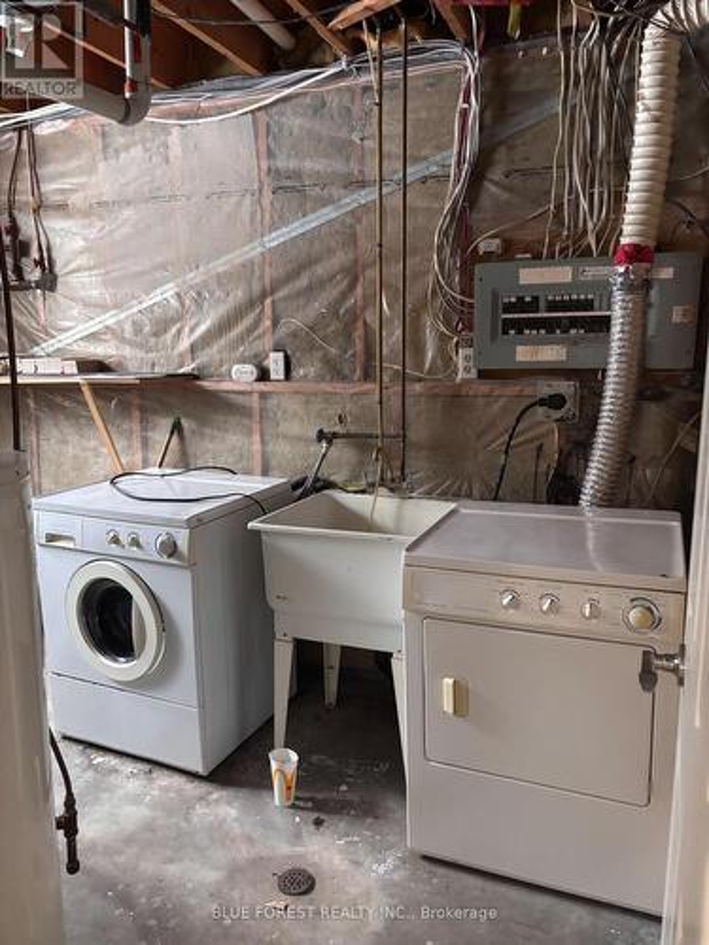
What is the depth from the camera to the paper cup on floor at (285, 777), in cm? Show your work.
Edge pixels: (283, 748), (288, 807)
Physical size across the view ~ 17.9 cm
Size in the image = sqrt((288 - 283)**2 + (807 - 748)**2) = 59 px
Focal length ~ 710 px
Distance = focal length * physical size / size in the image = 710 * 17.9 / 59 = 215.4 cm
